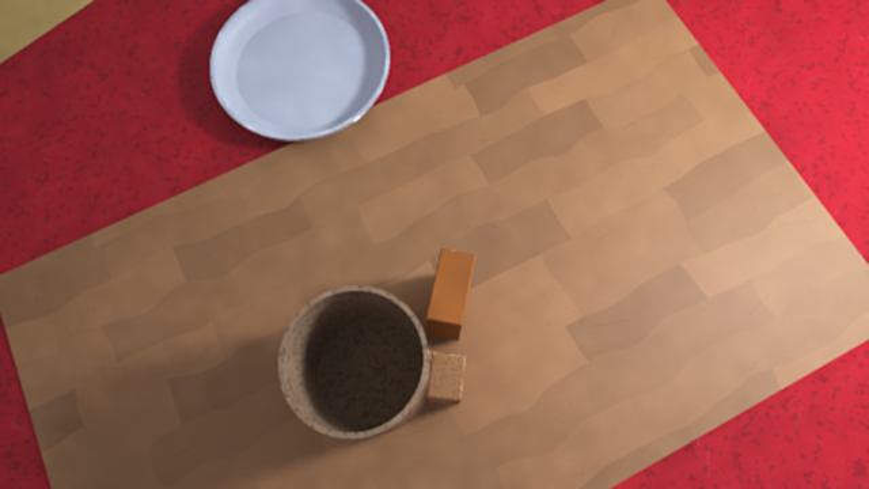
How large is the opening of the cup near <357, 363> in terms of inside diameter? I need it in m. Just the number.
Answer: 0.08
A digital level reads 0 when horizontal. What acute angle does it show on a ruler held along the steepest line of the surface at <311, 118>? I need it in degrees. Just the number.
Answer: 0
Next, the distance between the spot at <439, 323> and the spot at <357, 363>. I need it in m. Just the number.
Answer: 0.08
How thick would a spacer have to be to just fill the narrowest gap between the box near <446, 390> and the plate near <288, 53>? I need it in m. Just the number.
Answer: 0.19
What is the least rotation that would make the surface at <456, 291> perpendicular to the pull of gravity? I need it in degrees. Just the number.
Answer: 0
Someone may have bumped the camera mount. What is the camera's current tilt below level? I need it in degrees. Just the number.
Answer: 73
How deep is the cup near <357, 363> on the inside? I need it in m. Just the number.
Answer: 0.09
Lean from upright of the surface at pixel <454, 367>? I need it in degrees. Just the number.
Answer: 90
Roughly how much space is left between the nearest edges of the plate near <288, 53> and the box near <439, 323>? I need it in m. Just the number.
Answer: 0.13
